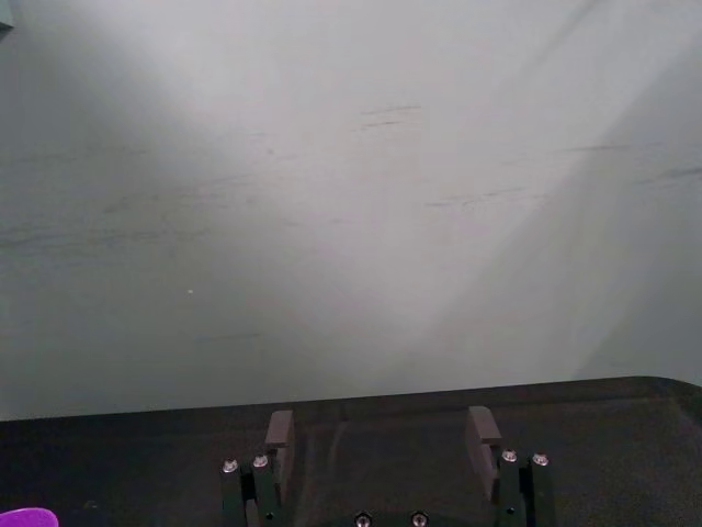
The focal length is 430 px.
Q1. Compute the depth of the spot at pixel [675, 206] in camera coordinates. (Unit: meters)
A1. 0.650 m

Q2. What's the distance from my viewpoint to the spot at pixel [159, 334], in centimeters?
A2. 75.2 cm

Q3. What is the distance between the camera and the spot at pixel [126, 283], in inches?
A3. 28.7 in

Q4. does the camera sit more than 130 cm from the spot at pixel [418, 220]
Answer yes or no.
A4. no

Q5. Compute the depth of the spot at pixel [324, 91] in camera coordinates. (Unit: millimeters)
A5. 626 mm

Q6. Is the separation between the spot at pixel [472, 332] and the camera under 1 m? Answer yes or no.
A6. yes

